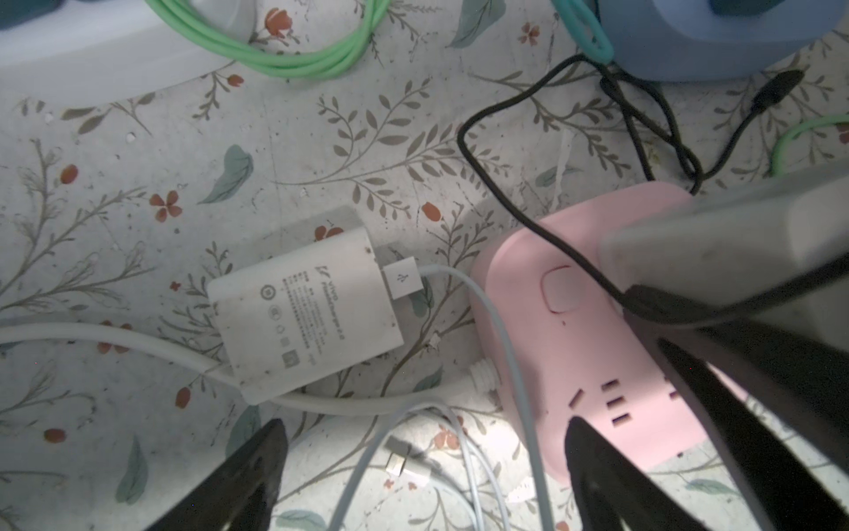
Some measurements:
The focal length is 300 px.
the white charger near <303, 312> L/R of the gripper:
Left
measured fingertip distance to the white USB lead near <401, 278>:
5.3 cm
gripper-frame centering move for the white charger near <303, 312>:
Left: 4.2 cm, up: 2.6 cm
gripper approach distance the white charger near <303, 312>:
2.7 cm
